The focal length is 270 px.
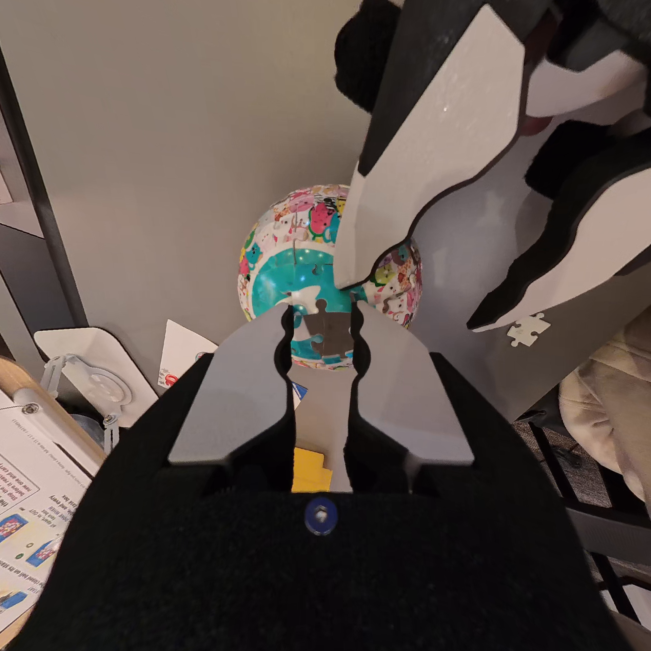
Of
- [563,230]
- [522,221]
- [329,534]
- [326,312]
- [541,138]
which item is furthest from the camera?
[522,221]

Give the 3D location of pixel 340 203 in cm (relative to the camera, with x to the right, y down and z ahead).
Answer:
(0.8, -6.6, 14.9)

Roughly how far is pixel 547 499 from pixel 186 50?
1.028ft

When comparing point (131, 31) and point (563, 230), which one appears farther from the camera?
point (131, 31)

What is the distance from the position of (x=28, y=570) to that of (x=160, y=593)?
1.639 ft

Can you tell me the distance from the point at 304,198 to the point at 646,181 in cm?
13.2

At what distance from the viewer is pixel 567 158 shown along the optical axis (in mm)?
100

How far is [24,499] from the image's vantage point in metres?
0.304

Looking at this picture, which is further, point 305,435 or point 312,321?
point 305,435

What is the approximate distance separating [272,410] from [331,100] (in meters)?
0.225

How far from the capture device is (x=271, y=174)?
0.234m

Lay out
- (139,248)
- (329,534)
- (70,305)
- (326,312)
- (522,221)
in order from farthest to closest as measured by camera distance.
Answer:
(70,305) → (139,248) → (522,221) → (326,312) → (329,534)

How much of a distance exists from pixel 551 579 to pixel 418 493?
0.083 ft

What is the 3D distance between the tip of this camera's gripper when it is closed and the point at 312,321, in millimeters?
10

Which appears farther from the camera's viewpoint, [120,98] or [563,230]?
[120,98]

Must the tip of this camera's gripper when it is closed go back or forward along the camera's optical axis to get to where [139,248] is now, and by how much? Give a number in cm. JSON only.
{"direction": "forward", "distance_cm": 16.0}

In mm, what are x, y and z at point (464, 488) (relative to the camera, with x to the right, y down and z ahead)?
(29, 34, 57)

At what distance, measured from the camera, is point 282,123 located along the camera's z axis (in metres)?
0.212

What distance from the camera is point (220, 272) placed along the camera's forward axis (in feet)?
0.982

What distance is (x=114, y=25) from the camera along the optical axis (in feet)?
0.657

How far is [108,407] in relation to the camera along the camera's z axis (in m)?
0.496

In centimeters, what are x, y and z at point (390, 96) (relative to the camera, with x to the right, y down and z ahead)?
(1.6, -5.6, 6.7)

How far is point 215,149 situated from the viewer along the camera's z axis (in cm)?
23.2

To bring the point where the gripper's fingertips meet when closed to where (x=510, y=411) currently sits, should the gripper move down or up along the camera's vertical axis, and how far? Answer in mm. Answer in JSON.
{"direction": "down", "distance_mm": 110}

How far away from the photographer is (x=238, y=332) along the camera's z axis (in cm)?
10.3

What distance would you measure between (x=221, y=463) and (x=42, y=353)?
1.969ft

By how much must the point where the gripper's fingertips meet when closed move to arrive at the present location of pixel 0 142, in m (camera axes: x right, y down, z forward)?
(-0.317, -0.169, 0.124)
